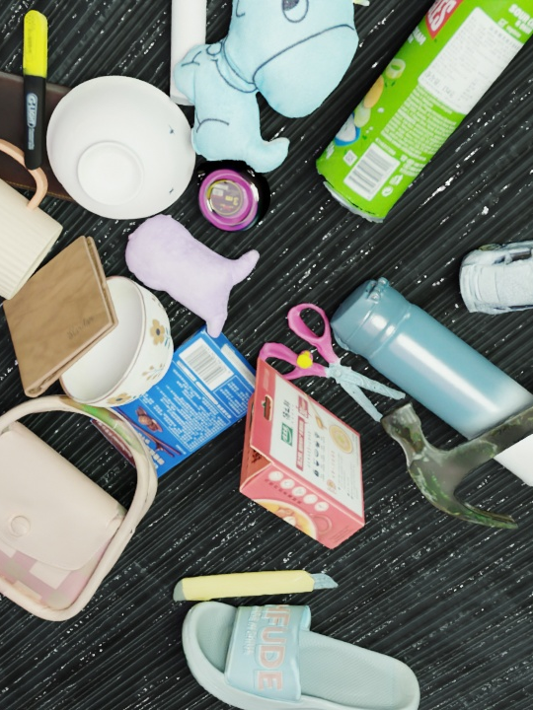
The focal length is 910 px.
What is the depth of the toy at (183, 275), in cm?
76.6
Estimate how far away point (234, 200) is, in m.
0.712
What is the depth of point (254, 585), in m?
0.902
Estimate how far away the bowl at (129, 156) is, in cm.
70.9
